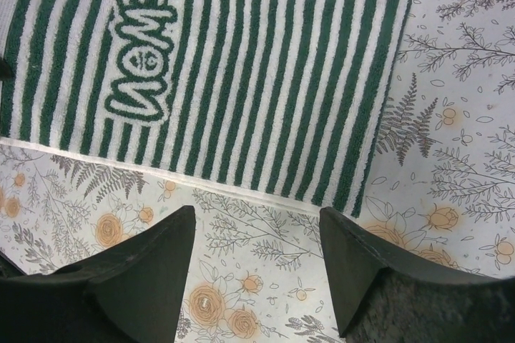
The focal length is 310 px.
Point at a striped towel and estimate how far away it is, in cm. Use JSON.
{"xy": [218, 94], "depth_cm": 29.4}
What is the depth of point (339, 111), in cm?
27.1
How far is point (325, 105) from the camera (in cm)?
27.4
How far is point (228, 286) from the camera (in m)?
0.299
